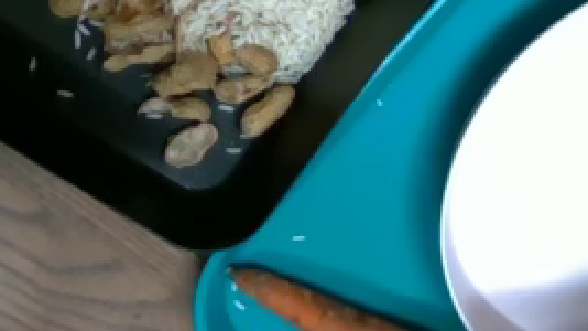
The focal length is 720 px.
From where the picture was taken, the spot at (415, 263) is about 328 mm away.
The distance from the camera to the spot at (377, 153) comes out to 309 mm.
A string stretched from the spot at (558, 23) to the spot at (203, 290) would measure 173 mm.
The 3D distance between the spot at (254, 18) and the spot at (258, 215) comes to 75 mm.
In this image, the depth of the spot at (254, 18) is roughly 269 mm.
